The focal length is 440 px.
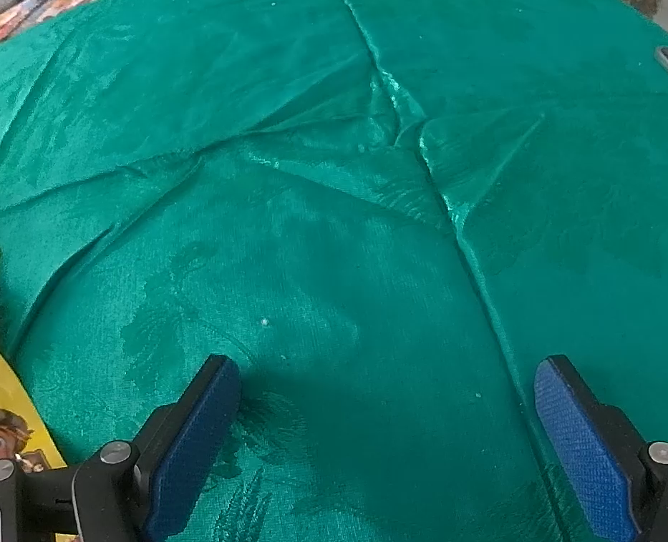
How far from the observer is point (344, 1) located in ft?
0.898

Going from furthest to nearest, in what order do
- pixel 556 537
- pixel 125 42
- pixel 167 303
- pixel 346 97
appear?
pixel 125 42 → pixel 346 97 → pixel 167 303 → pixel 556 537

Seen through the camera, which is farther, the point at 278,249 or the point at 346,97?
the point at 346,97

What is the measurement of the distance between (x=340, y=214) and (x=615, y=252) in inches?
3.91

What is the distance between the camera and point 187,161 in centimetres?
18.2

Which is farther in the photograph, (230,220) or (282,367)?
(230,220)

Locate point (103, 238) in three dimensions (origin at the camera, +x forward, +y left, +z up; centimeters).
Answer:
(16.2, 9.4, 1.2)

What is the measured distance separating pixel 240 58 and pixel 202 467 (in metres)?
0.219

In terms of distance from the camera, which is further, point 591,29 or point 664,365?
point 591,29

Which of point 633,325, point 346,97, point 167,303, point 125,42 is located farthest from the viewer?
point 125,42

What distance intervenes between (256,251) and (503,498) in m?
0.108

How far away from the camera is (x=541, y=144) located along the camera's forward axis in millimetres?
167

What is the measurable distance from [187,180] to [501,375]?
14.0 centimetres

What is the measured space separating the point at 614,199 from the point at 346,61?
15.2 centimetres

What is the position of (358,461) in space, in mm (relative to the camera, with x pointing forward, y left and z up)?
(107, -5, -49)

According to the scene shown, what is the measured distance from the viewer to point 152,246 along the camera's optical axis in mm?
156

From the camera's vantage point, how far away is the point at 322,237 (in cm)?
15.0

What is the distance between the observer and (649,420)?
0.099 meters

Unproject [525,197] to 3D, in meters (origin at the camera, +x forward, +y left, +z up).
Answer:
(0.150, -0.070, 0.027)

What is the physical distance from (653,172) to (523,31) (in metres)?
0.136

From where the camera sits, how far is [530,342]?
0.120 metres

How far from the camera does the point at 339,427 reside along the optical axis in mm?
113

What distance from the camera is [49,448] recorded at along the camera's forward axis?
0.369 feet
